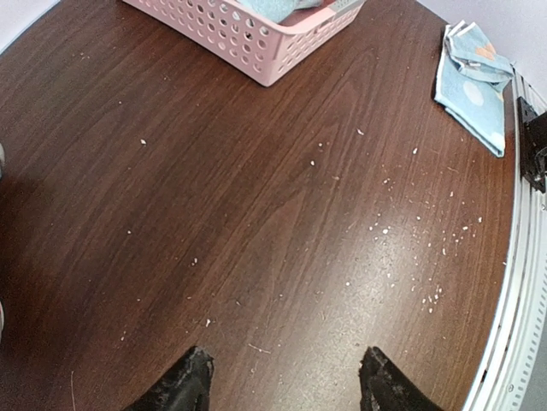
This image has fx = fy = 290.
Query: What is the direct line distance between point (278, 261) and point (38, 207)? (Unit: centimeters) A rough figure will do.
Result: ~22 cm
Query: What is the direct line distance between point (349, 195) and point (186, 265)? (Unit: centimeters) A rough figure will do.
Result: ~15 cm
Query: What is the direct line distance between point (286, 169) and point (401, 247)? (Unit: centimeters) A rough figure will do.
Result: ~13 cm
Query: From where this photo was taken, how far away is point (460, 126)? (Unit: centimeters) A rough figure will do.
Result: ~32 cm
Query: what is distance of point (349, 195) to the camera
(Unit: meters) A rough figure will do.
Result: ~0.25 m
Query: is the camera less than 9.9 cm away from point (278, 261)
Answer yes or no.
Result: no
